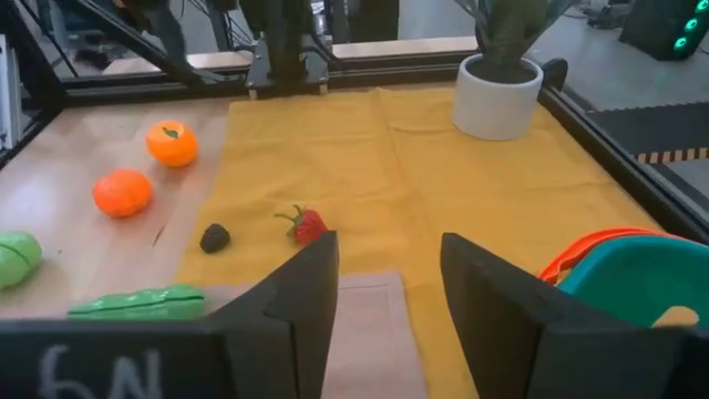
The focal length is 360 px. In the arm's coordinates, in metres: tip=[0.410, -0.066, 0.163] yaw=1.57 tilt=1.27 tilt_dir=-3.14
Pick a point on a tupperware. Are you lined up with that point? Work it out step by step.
Tupperware: at (632, 277)
Spot straight below the gripper: below the image
Offset right in the image ≈ 0.161 m
Offset up in the image ≈ 0.070 m
Image right, in the arm's axes = (cos(yaw), sin(yaw)) = (cos(1.57), sin(1.57)) = (0.001, 1.000)
Image up, in the arm's axes = (-sin(yaw), cos(yaw)) = (-1.000, 0.001)
Move = offset right × image right + offset up × image up = 0.161 × (0.001, 1.000) + 0.070 × (-1.000, 0.001) = (-0.070, 0.161) m
New position = tip + move = (0.410, -0.066) + (-0.070, 0.161) = (0.340, 0.095) m
Distance to move = √((-0.070)² + 0.161²) = 0.176 m
Lined up (within 0.02 m)? 0.176 ≥ 0.02, so no
